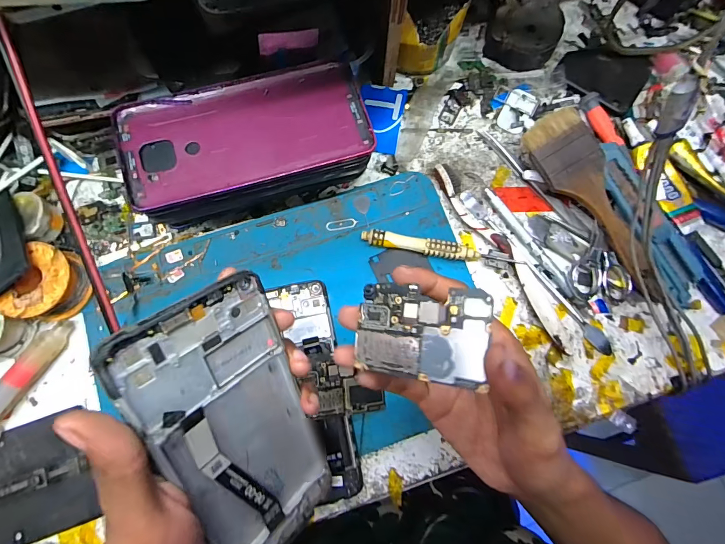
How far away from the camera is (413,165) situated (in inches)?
12.39

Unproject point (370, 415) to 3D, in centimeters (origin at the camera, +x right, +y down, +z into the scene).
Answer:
(0.6, 10.8, 27.3)

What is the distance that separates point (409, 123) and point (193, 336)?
0.255 m

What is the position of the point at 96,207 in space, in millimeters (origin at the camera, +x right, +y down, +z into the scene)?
(-217, -53, 296)

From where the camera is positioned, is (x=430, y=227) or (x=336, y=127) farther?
(x=430, y=227)

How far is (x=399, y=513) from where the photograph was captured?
355 mm

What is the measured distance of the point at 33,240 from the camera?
0.875 ft

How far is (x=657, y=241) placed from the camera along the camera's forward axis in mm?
286

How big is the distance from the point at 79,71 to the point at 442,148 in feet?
0.921

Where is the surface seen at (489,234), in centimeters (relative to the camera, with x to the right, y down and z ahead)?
(10.2, -3.1, 29.4)

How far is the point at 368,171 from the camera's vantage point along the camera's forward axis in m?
0.312

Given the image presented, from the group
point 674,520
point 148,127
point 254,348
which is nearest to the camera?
point 254,348

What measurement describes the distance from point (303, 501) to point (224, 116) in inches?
9.86

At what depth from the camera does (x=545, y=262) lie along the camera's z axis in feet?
0.964

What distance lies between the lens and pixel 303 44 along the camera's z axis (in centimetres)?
24.3

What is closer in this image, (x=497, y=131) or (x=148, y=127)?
(x=148, y=127)

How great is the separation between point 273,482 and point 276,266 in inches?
5.98

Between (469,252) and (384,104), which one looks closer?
(469,252)

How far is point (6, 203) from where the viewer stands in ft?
0.898

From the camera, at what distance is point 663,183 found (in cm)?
30.3

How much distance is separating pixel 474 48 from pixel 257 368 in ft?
1.098

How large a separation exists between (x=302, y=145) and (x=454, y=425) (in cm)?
20.7

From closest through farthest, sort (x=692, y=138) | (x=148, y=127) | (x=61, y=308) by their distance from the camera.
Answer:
(x=148, y=127)
(x=61, y=308)
(x=692, y=138)
